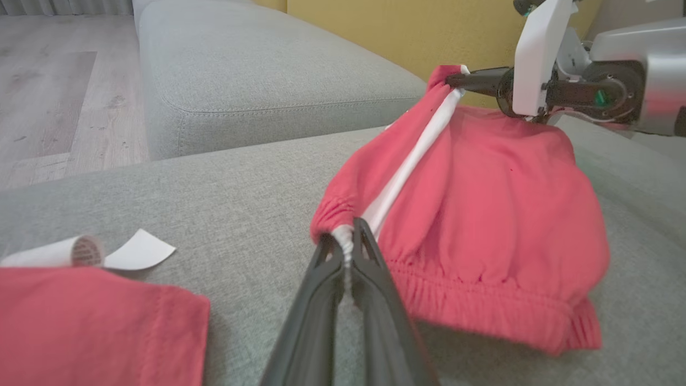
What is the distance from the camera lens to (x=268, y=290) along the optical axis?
0.391 ft

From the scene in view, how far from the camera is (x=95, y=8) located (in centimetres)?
227.0

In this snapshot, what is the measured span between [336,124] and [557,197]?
349 mm

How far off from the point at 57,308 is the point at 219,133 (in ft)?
1.07

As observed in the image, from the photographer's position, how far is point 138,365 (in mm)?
76

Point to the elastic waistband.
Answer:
(477, 304)

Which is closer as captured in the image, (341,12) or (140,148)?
(140,148)

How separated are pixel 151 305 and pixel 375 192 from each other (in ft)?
0.35

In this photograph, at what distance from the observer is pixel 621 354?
0.370 feet

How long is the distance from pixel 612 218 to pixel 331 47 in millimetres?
613

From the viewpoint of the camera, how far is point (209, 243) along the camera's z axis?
138mm

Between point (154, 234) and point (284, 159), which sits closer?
point (154, 234)

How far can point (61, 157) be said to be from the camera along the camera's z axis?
29.51 inches

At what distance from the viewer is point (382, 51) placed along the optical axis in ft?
2.61

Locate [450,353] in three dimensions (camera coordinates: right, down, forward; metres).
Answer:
(0.044, 0.066, 0.105)

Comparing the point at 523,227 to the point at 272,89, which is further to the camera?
the point at 272,89

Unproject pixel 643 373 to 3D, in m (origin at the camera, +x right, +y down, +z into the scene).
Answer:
(0.136, 0.081, 0.107)

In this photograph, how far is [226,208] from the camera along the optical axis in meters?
0.16
